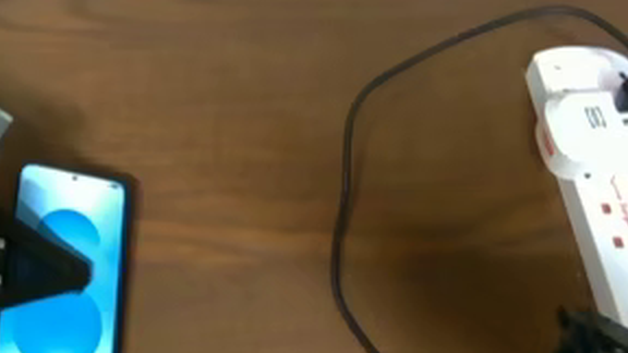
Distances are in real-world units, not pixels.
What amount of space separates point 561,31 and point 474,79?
0.263 ft

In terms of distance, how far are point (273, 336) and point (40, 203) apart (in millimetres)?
173

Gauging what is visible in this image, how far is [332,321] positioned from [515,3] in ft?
0.97

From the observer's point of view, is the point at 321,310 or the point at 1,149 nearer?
the point at 321,310

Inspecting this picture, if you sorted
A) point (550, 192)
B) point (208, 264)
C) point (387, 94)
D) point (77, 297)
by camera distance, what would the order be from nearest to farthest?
point (77, 297) → point (208, 264) → point (550, 192) → point (387, 94)

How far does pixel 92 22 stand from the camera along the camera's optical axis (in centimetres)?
57.0

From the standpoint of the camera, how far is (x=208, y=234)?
0.48 m

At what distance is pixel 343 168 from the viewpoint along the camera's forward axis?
50.1 centimetres

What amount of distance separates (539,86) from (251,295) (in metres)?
0.24

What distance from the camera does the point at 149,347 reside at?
438 mm

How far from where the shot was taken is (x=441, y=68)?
1.801 ft

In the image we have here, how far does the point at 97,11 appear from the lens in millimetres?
576

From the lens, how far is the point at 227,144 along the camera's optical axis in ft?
1.69

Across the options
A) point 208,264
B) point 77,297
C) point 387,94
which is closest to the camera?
point 77,297

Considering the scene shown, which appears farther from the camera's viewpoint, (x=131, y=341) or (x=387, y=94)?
(x=387, y=94)

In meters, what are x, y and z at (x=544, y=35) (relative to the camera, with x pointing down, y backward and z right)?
(-0.105, -0.564, 0.167)

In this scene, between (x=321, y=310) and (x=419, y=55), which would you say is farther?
(x=419, y=55)

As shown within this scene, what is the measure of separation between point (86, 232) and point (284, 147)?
0.504 feet

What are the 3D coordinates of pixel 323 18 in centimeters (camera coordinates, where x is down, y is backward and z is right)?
(-12.6, -57.2, 0.6)

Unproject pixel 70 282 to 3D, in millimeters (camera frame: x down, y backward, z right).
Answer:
(65, -413, -147)

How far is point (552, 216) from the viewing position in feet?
1.61

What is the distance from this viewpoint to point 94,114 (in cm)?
52.5

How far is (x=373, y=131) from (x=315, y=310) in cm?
14.0
